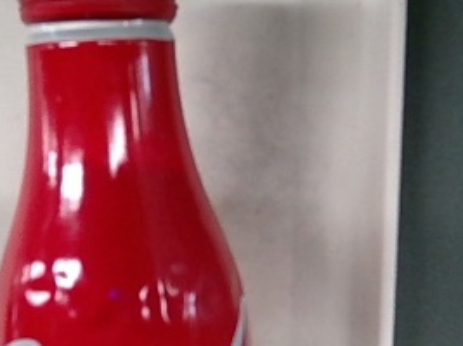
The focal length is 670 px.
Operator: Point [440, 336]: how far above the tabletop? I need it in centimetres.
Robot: 0.0
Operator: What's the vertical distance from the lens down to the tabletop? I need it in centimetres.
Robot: 18.5
